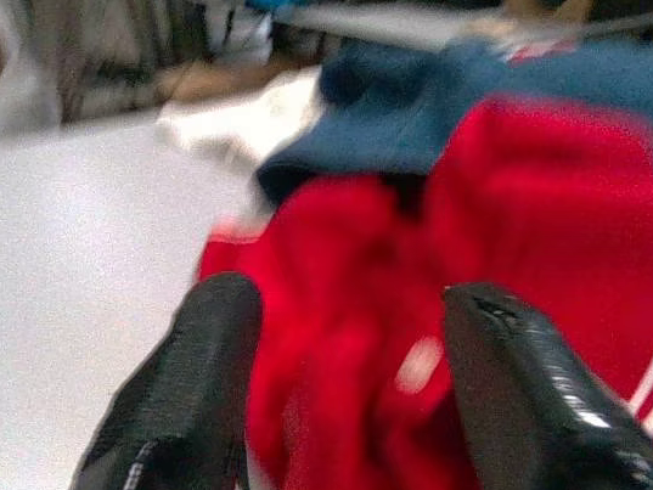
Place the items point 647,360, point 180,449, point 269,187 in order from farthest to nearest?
point 269,187 > point 647,360 > point 180,449

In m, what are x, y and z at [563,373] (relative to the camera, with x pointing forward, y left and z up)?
(0.066, -0.031, -0.017)

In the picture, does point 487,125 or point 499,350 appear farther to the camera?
point 487,125

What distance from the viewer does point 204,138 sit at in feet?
1.81

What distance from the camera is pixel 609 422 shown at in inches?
2.38

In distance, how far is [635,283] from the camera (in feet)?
0.46

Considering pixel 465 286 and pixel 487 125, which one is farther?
pixel 487 125

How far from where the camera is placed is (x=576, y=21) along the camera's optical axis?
100.8 centimetres

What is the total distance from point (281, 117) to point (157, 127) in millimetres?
164

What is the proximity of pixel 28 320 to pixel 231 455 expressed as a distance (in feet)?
0.94

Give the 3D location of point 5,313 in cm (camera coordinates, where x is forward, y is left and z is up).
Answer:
(30.8, 20.3, -4.3)

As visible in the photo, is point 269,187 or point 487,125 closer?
point 487,125

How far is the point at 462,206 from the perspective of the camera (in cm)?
19.1

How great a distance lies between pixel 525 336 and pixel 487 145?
5.61 inches

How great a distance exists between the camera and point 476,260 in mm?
178

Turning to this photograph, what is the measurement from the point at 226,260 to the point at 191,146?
265 mm

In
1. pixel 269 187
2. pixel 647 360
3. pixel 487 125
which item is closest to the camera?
pixel 647 360

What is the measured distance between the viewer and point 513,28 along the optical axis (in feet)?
3.12

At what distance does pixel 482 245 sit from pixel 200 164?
377 mm

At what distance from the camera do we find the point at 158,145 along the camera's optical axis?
551 millimetres

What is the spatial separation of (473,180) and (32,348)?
25.6 centimetres

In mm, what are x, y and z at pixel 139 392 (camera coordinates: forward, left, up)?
(63, 24, -19)

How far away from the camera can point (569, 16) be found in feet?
3.34
